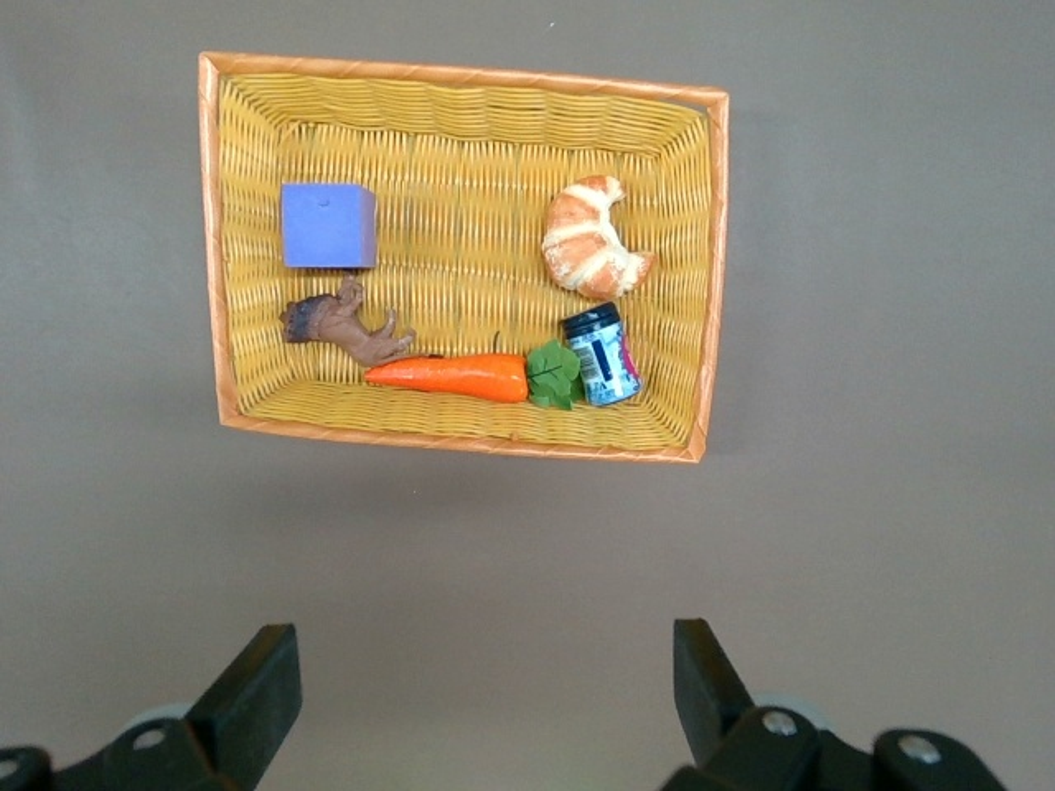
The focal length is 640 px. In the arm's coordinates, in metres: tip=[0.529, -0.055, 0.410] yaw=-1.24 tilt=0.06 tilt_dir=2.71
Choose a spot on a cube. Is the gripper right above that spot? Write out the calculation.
Cube: at (327, 218)
Going straight down, the gripper lands at: (532, 397)
Gap right in the image ≈ -0.155 m
Gap up in the image ≈ 0.145 m
Image right, in the arm's axes = (cos(yaw), sin(yaw)) = (cos(-1.24), sin(-1.24)) = (0.325, -0.946)
Image up, in the arm's axes = (-sin(yaw), cos(yaw)) = (0.946, 0.325)
Move = gap right × image right + gap up × image up = -0.155 × (0.325, -0.946) + 0.145 × (0.946, 0.325) = (0.087, 0.194) m
New position = tip + move = (0.529, -0.055) + (0.087, 0.194) = (0.616, 0.139) m
Length of the move = √(0.087² + 0.194²) = 0.213 m
Lined up (within 0.02 m)? 0.213 ≥ 0.02, so no
